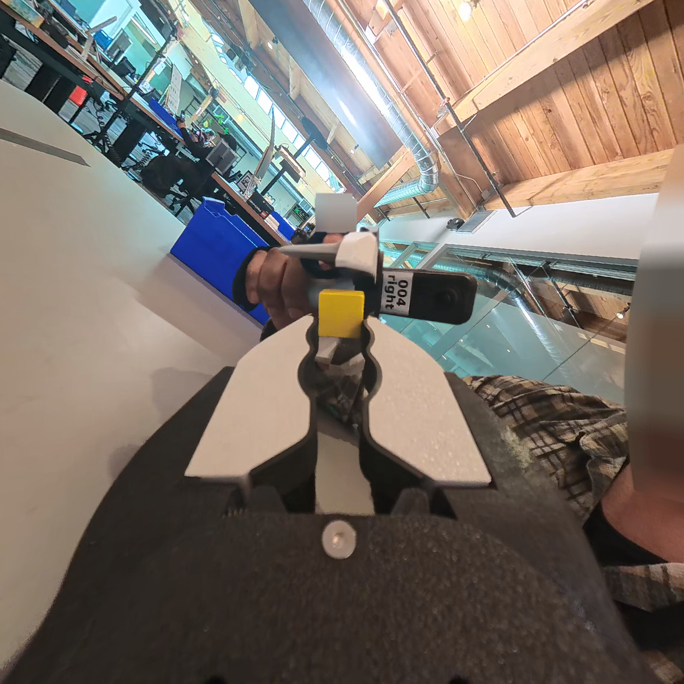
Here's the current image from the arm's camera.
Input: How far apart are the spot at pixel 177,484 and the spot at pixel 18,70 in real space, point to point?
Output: About 558.6 cm apart.
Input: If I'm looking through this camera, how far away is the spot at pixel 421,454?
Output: Approximately 6.8 cm.
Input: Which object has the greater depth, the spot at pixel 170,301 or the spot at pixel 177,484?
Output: The more distant is the spot at pixel 170,301.
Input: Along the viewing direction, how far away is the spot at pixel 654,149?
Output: Somewhere near 232.9 cm.
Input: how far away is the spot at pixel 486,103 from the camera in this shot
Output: 271.3 cm or so.
